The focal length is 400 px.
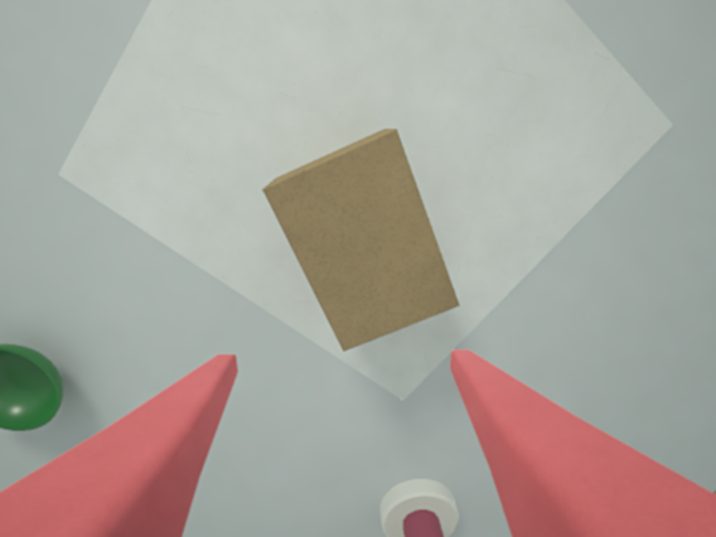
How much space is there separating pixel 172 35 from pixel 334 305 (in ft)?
0.767

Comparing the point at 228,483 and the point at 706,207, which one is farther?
the point at 228,483

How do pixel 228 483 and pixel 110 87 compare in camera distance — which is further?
pixel 228 483

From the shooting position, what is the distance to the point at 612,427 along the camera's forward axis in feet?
1.467

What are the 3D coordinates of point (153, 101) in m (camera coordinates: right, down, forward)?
(-0.160, -0.130, 0.312)

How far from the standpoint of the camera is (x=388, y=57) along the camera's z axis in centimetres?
31.3

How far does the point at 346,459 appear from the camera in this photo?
0.440m

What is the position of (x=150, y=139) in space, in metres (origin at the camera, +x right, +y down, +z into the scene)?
(-0.167, -0.103, 0.321)

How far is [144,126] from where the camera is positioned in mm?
317

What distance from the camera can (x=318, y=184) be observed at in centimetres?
27.0

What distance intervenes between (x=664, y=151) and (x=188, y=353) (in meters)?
0.468

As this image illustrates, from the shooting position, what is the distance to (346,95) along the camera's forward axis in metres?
0.319

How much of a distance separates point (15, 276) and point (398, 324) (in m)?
0.342

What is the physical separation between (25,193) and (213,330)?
7.50 inches

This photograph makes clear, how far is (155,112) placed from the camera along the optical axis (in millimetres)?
315

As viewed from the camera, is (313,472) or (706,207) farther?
(313,472)

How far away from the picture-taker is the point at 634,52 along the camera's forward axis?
12.72 inches
